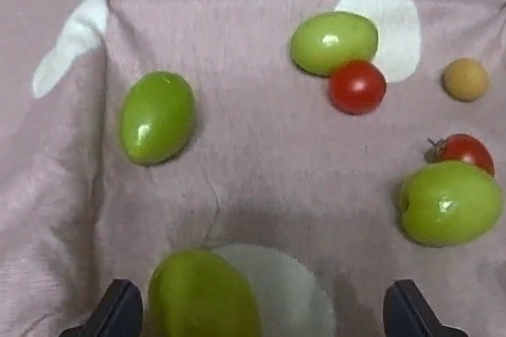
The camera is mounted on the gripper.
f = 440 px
| the green fruit at (202,302)/the red tomato at (359,85) farther from lens | the red tomato |
| 3D dist the red tomato at (359,85) to the green fruit at (202,302) | 140 millimetres |
| the red tomato at (359,85) span across | 31 millimetres |
